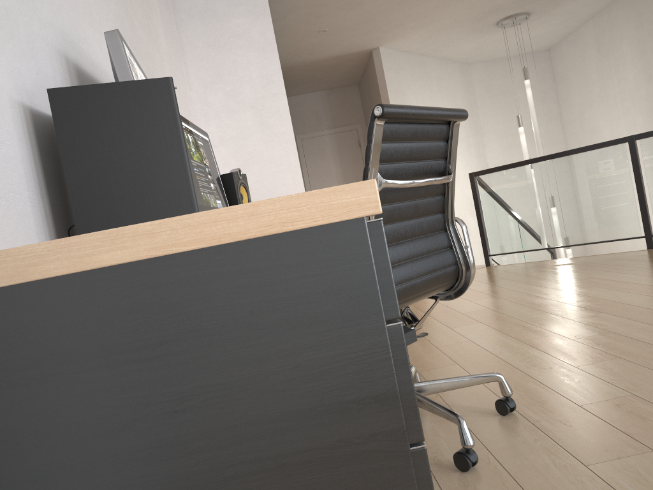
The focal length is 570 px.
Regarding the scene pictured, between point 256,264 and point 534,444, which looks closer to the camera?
point 256,264

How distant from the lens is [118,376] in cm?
65

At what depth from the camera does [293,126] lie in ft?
26.9

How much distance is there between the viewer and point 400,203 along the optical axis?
1.64 metres

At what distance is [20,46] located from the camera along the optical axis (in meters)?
1.18

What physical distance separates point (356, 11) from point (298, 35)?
0.68m

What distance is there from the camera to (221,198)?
8.72 ft

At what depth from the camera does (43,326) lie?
647 millimetres

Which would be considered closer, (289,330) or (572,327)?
(289,330)

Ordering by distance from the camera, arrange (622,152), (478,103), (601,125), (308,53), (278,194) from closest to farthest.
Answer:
(278,194)
(622,152)
(308,53)
(601,125)
(478,103)

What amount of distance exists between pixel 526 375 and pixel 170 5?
9.66 ft

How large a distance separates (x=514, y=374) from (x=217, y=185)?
1.54 meters

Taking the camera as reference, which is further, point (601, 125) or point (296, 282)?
point (601, 125)

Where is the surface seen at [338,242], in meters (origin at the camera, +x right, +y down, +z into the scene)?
(0.01, 0.00, 0.66)

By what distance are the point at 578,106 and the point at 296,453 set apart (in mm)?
8347

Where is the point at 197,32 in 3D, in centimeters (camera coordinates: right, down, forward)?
(-83, -136, 361)

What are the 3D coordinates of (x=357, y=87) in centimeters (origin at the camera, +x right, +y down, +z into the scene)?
(45, -230, 825)

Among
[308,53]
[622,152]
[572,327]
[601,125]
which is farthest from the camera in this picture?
[601,125]

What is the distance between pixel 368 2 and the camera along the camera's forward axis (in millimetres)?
5247

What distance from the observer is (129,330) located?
2.14 ft

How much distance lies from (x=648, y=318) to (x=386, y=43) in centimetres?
482

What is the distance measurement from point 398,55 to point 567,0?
1.96 meters

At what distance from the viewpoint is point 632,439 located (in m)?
1.50
